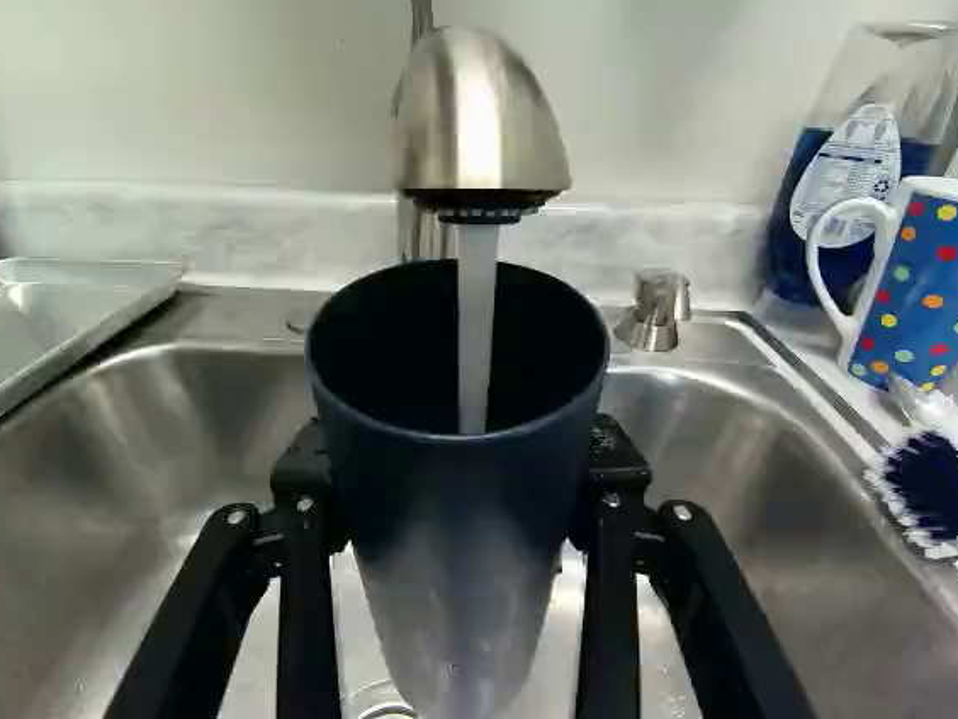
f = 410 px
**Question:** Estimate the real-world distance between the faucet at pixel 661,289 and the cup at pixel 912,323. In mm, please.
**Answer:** 161

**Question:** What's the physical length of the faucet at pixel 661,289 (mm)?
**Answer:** 67

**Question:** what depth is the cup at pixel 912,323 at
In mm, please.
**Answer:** 268

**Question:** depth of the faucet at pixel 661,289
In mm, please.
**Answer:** 319

